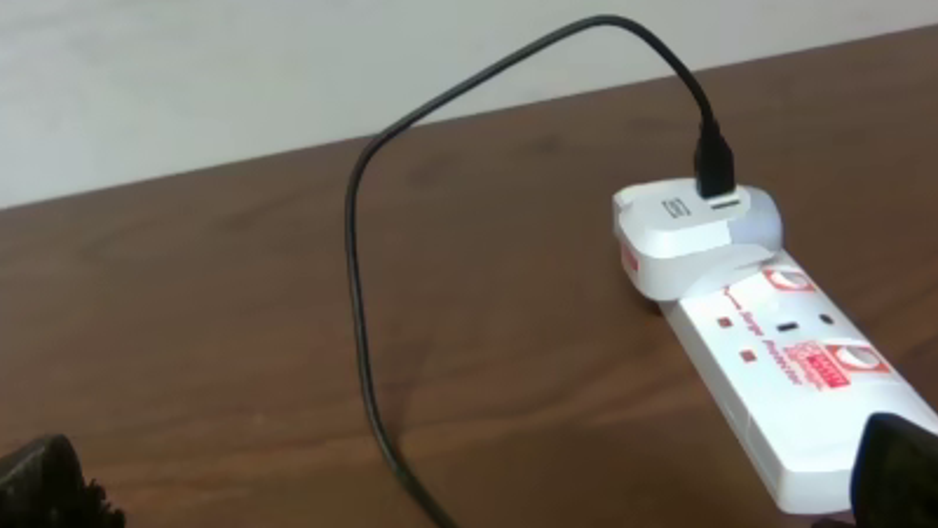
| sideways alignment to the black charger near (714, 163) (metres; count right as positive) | 0.118 |
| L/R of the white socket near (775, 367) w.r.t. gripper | right |
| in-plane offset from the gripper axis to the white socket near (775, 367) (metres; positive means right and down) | 0.128, 0.108 |
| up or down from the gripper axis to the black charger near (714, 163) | down |
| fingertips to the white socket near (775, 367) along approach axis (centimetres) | 17.9 |
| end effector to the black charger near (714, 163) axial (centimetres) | 25.4 |
